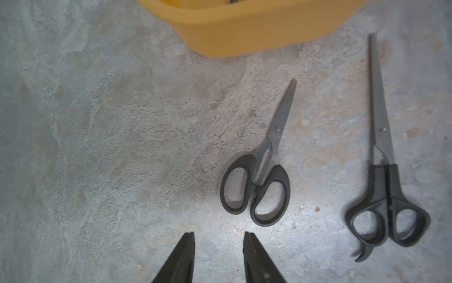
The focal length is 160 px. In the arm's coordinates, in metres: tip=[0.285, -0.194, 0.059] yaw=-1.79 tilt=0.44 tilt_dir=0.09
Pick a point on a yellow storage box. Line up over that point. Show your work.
Yellow storage box: pixel (222, 28)
Where the gripper would land: (228, 205)
Gap right in the picture ≈ 0.001 m
Gap up in the picture ≈ 0.117 m
Picture right, in the arm's axes = (cos(yaw), sin(yaw)) = (cos(-1.79), sin(-1.79)) = (-0.217, -0.976)
Picture up, in the arm's axes = (-sin(yaw), cos(yaw)) = (0.976, -0.217)
Move = gap right × picture right + gap up × picture up = 0.001 × (-0.217, -0.976) + 0.117 × (0.976, -0.217) = (0.114, -0.026) m
Goal = tip + move = (0.285, -0.194) + (0.114, -0.026) = (0.399, -0.220) m
Length of the move = √(0.114² + (-0.026)²) = 0.117 m
Lined up before the move (within 0.02 m)? 0.117 ≥ 0.02, so no
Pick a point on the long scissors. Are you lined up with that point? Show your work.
Long scissors: pixel (250, 161)
Where the gripper would land: (228, 205)
Gap right in the picture ≈ 0.019 m
Gap up in the picture ≈ 0.037 m
Picture right, in the arm's axes = (cos(yaw), sin(yaw)) = (cos(-1.79), sin(-1.79)) = (-0.217, -0.976)
Picture up, in the arm's axes = (-sin(yaw), cos(yaw)) = (0.976, -0.217)
Move = gap right × picture right + gap up × picture up = 0.019 × (-0.217, -0.976) + 0.037 × (0.976, -0.217) = (0.032, -0.027) m
Goal = tip + move = (0.285, -0.194) + (0.032, -0.027) = (0.317, -0.221) m
Length of the move = √(0.032² + (-0.027)²) = 0.042 m
Lined up (within 0.02 m)? 0.042 ≥ 0.02, so no
